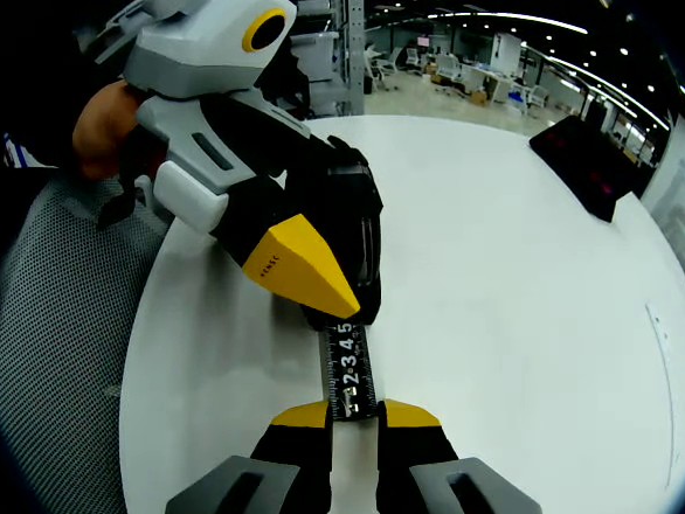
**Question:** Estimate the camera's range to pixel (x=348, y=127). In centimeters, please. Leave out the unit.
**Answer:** 39.2

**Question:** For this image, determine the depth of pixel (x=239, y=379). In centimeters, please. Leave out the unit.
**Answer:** 13.1

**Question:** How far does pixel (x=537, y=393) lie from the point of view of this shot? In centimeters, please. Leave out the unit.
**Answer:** 10.7

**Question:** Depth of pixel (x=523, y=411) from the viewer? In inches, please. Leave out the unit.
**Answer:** 4.0

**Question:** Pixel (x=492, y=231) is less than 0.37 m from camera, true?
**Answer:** Yes.

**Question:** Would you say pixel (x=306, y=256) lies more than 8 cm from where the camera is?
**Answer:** Yes.

